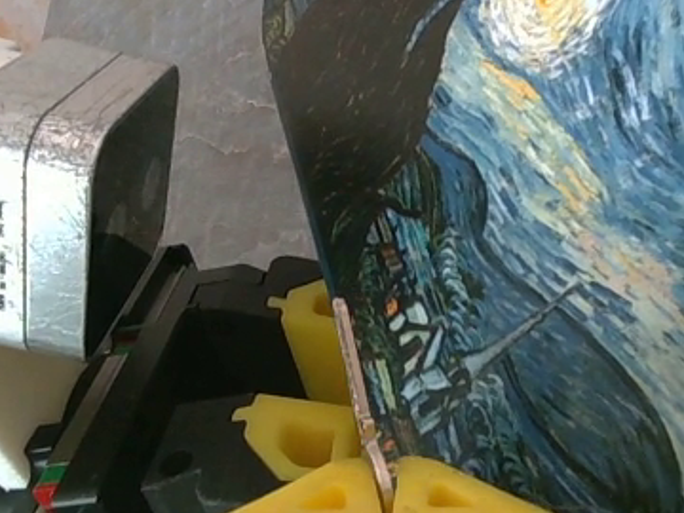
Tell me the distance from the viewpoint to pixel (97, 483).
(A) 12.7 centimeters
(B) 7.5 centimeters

(A)

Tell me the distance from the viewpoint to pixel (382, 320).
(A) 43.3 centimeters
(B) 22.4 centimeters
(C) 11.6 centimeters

(C)

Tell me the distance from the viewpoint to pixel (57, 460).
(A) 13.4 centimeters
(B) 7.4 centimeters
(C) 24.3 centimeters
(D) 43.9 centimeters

(A)

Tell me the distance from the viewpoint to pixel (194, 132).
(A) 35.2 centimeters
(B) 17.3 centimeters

(A)

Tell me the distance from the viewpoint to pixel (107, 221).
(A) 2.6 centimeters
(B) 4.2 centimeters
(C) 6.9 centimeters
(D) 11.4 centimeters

(D)

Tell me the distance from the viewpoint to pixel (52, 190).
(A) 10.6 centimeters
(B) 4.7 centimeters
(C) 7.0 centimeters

(A)

